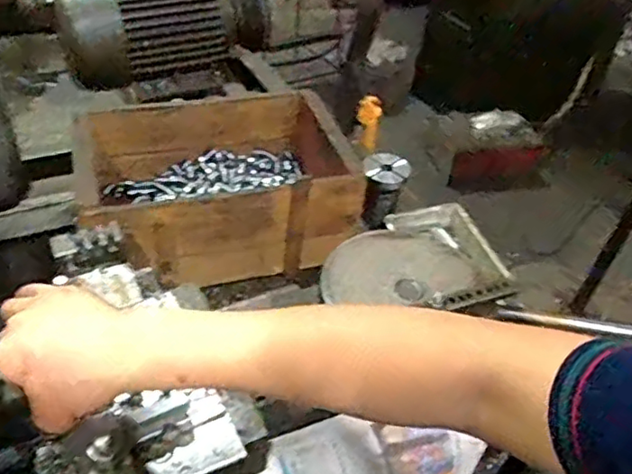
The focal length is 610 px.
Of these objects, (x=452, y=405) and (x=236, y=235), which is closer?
(x=452, y=405)

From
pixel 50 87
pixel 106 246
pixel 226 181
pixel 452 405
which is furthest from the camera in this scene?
pixel 50 87

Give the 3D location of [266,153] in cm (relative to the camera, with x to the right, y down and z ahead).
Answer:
(-8.0, -13.4, 97.1)

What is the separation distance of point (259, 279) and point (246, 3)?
533 mm

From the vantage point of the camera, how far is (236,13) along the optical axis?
41.75 inches

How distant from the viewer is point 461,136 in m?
2.42

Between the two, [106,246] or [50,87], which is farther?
[50,87]

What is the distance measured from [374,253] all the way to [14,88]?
884 mm

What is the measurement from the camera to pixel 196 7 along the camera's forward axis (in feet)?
3.34

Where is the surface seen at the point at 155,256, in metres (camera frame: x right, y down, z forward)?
(-0.199, 0.024, 0.747)

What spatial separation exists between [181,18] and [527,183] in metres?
1.87

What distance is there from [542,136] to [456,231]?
1.60 meters

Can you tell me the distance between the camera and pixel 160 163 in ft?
3.07

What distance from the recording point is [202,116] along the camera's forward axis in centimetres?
91.0

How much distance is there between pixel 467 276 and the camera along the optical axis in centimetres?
70.0

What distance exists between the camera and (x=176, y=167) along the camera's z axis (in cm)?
91.7

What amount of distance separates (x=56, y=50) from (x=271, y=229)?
2.482ft

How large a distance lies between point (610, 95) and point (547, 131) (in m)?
0.25

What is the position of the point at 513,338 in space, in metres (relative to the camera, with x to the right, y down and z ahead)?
(0.109, 0.056, 0.337)

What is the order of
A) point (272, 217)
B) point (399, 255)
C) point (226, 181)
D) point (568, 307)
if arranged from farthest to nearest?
1. point (568, 307)
2. point (226, 181)
3. point (272, 217)
4. point (399, 255)

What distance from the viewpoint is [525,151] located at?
239.6 cm

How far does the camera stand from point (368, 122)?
3.671 feet

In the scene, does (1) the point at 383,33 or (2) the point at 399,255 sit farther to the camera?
(1) the point at 383,33
